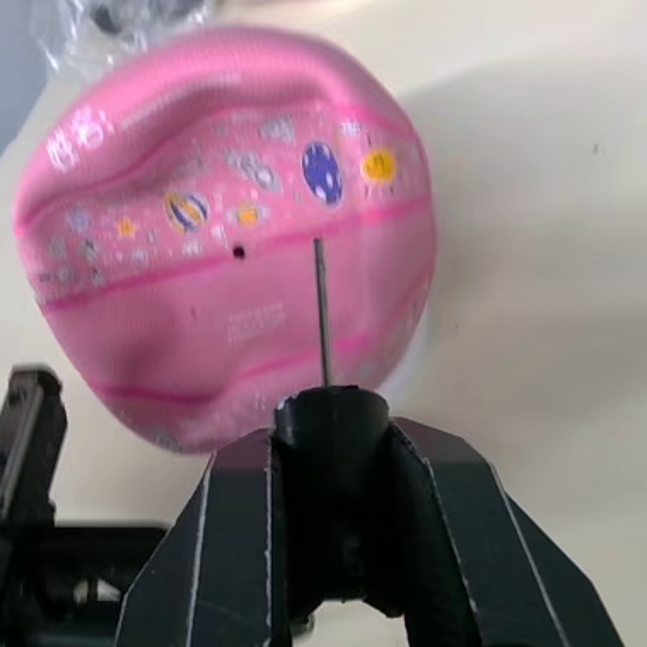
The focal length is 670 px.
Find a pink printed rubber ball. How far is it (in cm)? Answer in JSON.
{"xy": [233, 221], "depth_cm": 26.0}
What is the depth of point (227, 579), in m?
0.07
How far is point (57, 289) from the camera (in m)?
0.27
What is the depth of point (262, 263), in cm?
26.2
